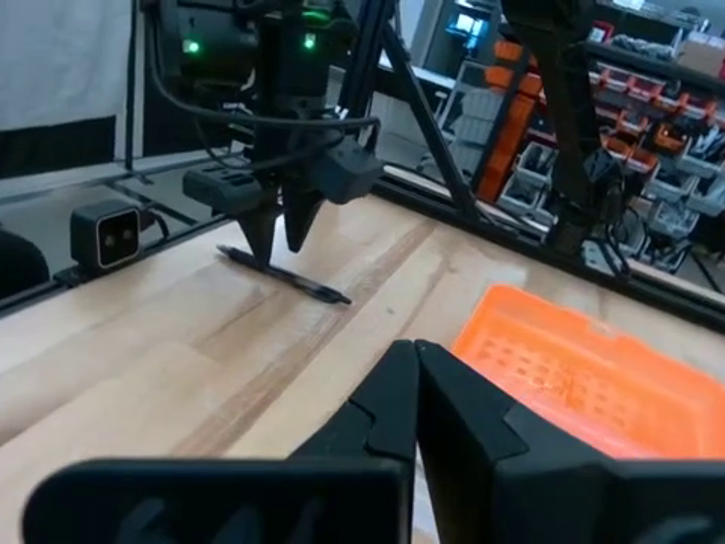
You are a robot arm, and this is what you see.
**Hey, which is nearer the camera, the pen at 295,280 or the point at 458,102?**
pen at 295,280

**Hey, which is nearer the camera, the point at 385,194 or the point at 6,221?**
point at 385,194

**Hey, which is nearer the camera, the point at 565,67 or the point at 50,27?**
point at 565,67

